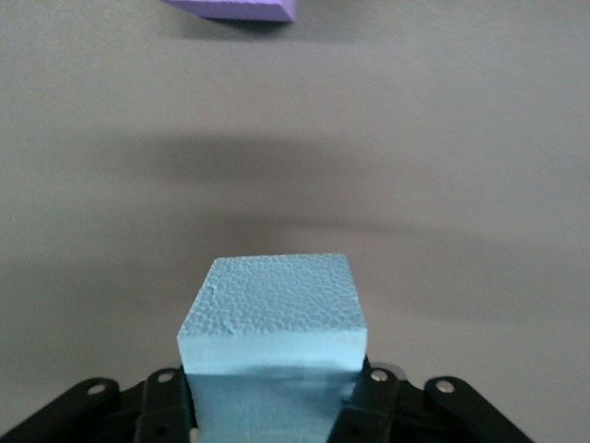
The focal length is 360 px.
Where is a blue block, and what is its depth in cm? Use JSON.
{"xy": [273, 332], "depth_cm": 10.5}
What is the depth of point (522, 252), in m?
0.255
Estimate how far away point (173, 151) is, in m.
0.251
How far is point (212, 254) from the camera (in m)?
0.279
